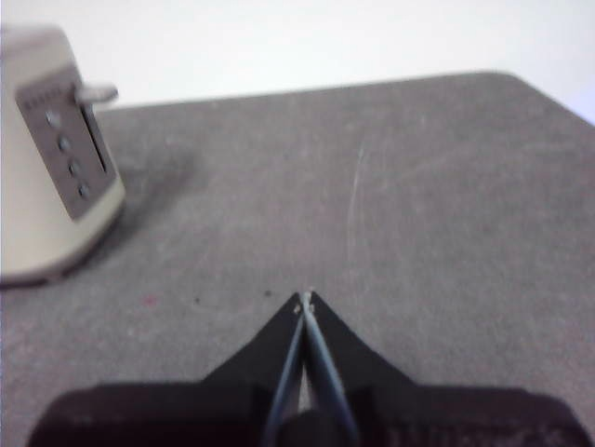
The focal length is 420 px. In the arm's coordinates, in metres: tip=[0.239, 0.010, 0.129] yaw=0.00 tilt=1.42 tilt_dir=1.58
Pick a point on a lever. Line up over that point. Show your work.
Lever: pixel (98, 91)
Where the gripper would land: below the picture
Offset right in the picture ≈ -0.163 m
Offset up in the picture ≈ 0.248 m
Picture right, in the arm's axes = (cos(yaw), sin(yaw)) = (cos(0.00), sin(0.00)) = (1.000, 0.000)
Picture up, in the arm's axes = (-sin(yaw), cos(yaw)) = (0.000, 1.000)
Move = offset right · picture right + offset up · picture up = -0.163 · (1.000, 0.000) + 0.248 · (0.000, 1.000) = (-0.163, 0.248) m
New position = tip + move = (0.239, 0.010) + (-0.163, 0.248) = (0.076, 0.258) m
Distance to move = √((-0.163)² + 0.248²) = 0.297 m
Lined up already (within 0.02 m)? 0.297 ≥ 0.02, so no
